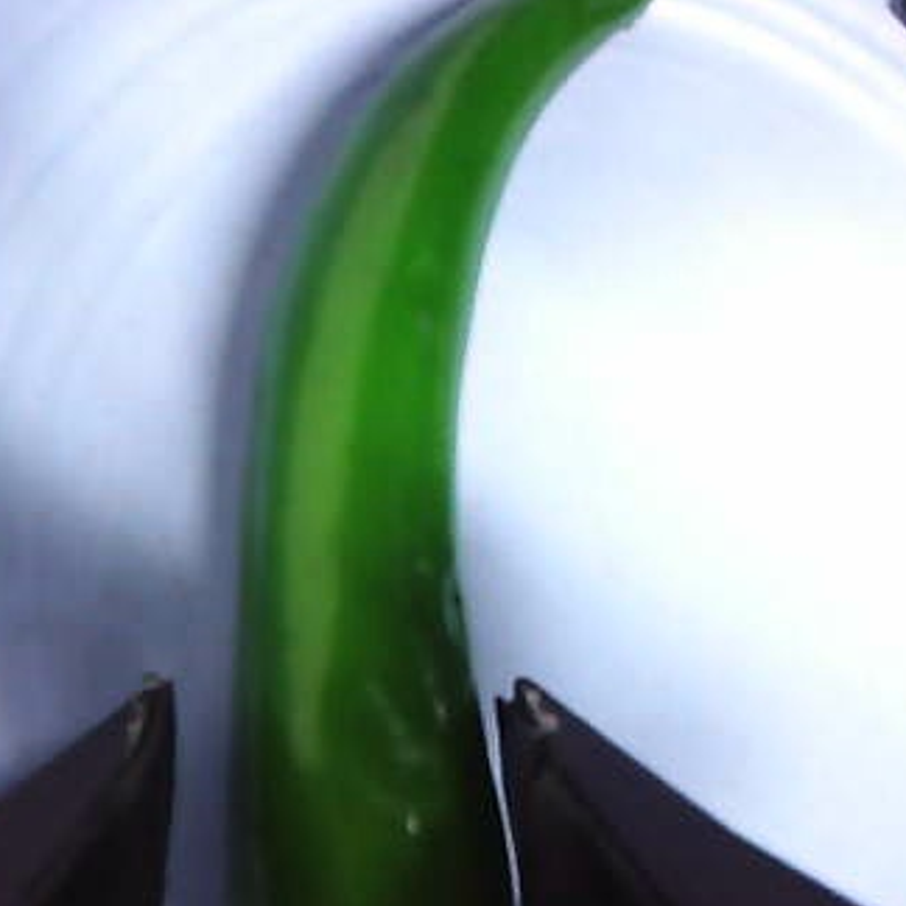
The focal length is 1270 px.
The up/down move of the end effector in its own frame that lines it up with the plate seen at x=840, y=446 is 0.4 inches up.
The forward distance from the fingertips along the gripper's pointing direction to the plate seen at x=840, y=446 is 2.3 inches.
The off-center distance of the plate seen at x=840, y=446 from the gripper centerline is 2.8 inches to the right.
